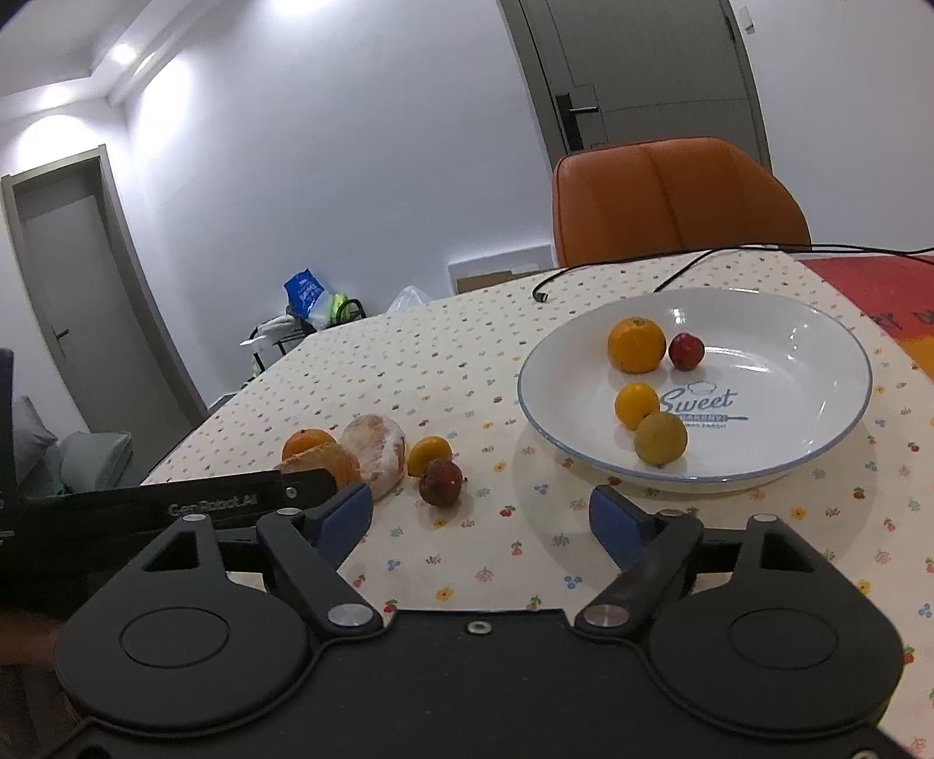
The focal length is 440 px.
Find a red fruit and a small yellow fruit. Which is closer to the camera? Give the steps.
Red fruit: at (686, 351), depth ≈ 26.1 cm
Small yellow fruit: at (637, 404), depth ≈ 22.5 cm
Depths: 22.5 < 26.1
Closer to the camera: small yellow fruit
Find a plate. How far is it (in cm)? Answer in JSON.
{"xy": [829, 327], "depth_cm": 20.3}
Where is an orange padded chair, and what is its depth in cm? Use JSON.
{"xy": [678, 199], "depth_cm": 63.5}
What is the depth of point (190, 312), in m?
2.303
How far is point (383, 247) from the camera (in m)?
1.846
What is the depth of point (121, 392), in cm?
200.4
